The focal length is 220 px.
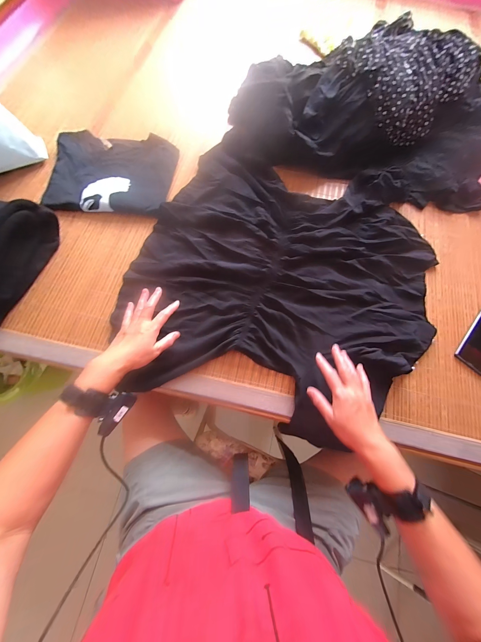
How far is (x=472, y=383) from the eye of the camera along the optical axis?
1.519 ft

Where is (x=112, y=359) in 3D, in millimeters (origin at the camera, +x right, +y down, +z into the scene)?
(-209, 63, 351)

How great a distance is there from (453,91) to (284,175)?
1.689ft

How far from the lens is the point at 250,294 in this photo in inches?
19.33

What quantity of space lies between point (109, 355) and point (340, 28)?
1.46 m

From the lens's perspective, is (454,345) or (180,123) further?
(180,123)

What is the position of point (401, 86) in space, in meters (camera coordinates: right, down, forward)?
(0.410, -0.595, 0.547)

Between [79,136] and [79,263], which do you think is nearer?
[79,263]

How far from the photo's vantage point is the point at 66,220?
1.797 feet

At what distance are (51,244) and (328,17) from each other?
1392 millimetres

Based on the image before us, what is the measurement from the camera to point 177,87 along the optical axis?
0.76 meters

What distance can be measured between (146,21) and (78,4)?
0.23 meters

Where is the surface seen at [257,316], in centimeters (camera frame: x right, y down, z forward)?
(3.7, -1.1, 47.5)

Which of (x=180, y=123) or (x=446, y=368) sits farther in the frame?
(x=180, y=123)

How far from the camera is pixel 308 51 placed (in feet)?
2.65

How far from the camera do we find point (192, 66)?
807 mm

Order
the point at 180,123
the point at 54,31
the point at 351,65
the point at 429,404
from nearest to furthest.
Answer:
the point at 429,404
the point at 351,65
the point at 180,123
the point at 54,31

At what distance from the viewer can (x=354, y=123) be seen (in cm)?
56.5

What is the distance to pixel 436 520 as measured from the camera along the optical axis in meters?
0.28

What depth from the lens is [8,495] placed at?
9.37 inches

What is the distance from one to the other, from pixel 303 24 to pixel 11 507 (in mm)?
1637

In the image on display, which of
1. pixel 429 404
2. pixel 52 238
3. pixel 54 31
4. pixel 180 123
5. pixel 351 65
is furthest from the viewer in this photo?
pixel 54 31

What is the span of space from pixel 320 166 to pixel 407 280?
1.273ft
